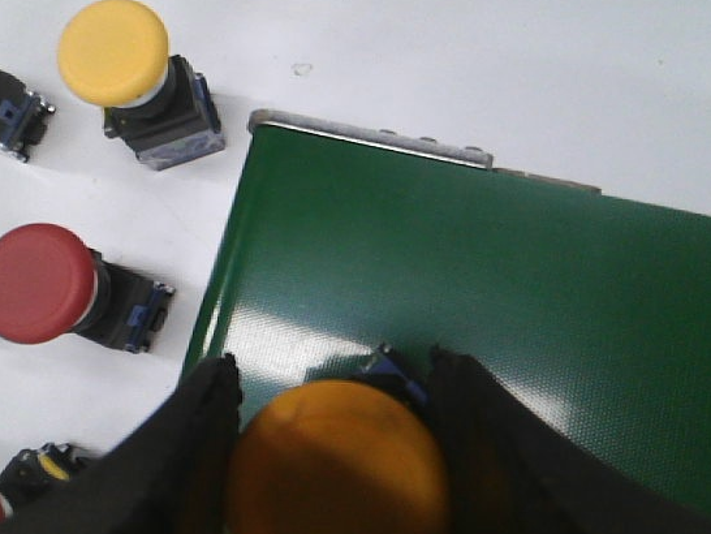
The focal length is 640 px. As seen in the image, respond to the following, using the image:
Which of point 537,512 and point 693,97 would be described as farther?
point 693,97

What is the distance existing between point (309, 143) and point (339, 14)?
11.2 cm

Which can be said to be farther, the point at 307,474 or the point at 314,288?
the point at 314,288

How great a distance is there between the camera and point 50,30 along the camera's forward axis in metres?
0.30

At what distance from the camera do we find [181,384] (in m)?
0.11

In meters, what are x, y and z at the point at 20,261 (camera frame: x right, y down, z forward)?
(-0.105, -0.002, 0.198)

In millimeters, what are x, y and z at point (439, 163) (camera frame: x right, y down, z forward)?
(26, -33, 201)

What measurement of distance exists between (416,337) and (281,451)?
93 mm

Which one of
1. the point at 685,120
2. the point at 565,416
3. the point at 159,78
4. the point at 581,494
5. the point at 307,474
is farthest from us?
the point at 685,120

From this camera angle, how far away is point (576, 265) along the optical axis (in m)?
0.19

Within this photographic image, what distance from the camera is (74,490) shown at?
0.07 meters

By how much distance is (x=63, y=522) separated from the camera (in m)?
0.07

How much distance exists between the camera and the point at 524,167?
0.27 metres

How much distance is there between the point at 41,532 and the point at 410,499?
5.6 cm

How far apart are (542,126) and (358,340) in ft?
0.45

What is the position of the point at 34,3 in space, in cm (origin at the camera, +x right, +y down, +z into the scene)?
(-15.3, -12.6, 29.9)

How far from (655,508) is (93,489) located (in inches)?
2.52

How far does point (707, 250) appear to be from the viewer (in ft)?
0.63

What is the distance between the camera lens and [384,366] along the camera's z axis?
15.9cm

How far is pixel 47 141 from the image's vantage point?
286 mm

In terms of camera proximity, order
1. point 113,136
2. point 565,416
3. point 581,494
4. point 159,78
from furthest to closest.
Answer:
1. point 113,136
2. point 159,78
3. point 565,416
4. point 581,494
